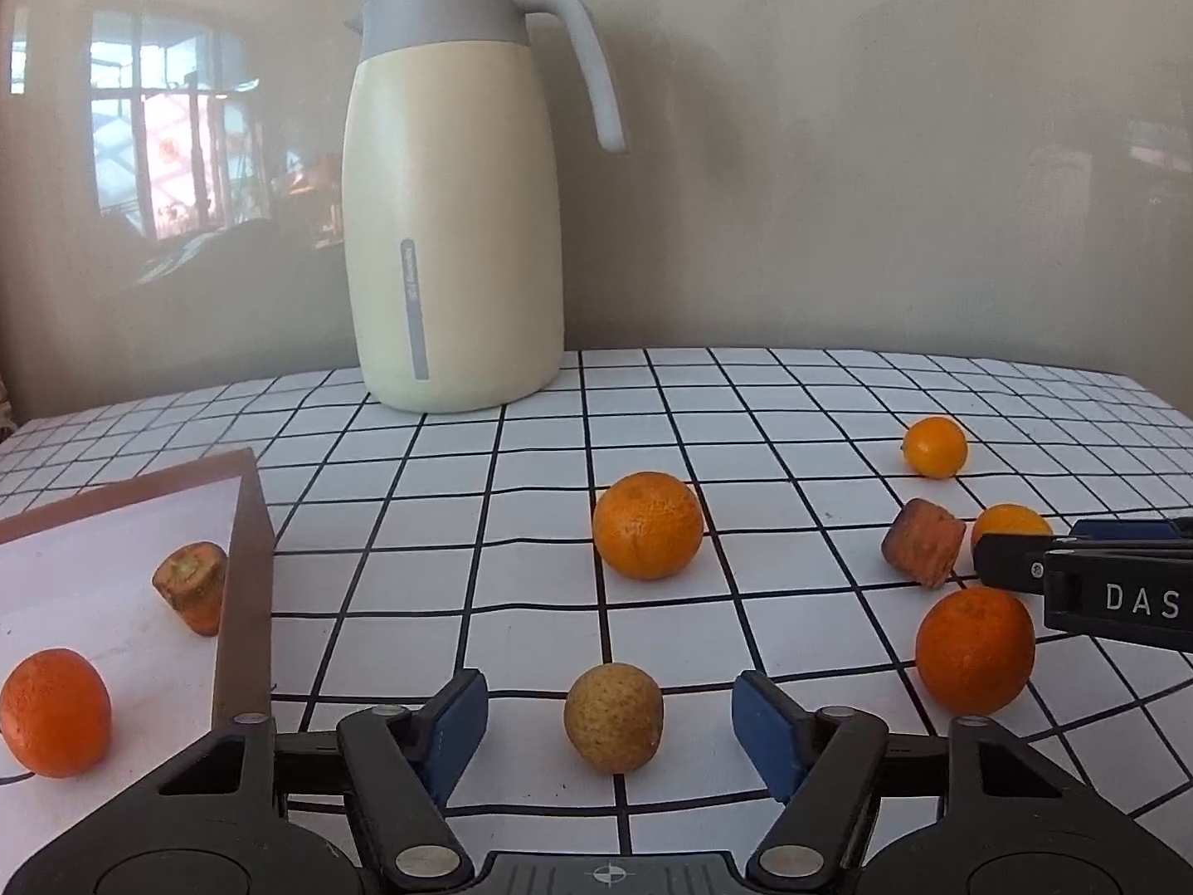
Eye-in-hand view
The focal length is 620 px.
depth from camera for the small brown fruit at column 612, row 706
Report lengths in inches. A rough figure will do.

Around 6in.

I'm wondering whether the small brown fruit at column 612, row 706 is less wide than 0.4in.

no

